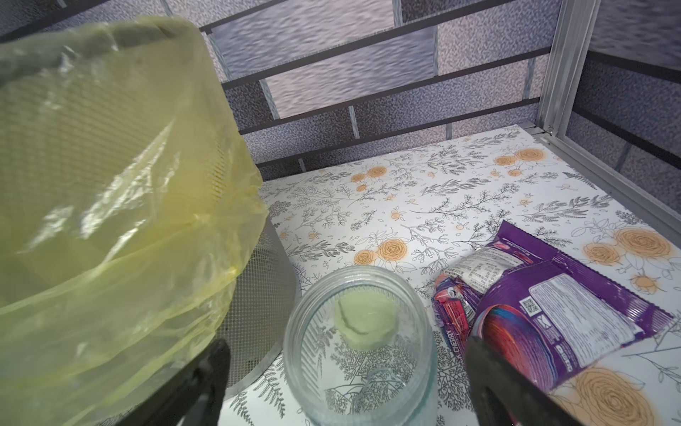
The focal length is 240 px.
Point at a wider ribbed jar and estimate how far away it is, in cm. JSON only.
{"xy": [351, 391], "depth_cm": 22.1}
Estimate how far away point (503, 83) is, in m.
0.497
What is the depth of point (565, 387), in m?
0.187
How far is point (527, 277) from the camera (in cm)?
21.1
